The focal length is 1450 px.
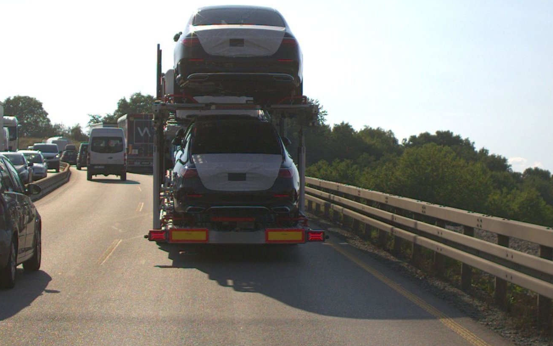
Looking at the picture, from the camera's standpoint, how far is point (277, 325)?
526 inches

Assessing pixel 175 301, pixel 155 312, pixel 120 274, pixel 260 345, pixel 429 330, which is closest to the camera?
pixel 260 345

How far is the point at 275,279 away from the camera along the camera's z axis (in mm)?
18317

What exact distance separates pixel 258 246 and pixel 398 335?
782cm

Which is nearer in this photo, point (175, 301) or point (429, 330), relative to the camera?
point (429, 330)

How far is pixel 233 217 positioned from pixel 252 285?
4820mm

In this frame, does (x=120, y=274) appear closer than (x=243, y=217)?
Yes

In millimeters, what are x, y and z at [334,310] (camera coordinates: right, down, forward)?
(589, 1376, 14655)

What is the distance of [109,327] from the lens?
1310cm

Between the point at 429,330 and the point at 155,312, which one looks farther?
the point at 155,312

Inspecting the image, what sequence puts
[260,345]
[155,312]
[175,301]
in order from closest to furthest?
1. [260,345]
2. [155,312]
3. [175,301]

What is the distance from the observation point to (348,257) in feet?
72.9

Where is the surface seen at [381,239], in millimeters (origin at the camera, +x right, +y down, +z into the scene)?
(1961, 1227, 27081)

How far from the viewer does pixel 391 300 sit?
15.6 m

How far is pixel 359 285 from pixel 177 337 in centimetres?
552

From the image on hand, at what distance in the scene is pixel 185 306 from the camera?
14.9 metres

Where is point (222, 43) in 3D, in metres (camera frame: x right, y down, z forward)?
(-0.76, -1.78, 20.21)

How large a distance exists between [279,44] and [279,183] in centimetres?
193

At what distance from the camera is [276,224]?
22.1 metres

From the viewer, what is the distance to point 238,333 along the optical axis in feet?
42.1

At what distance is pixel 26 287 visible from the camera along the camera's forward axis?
16.7m

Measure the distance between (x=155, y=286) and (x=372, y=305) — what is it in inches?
120

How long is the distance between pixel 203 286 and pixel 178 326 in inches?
156
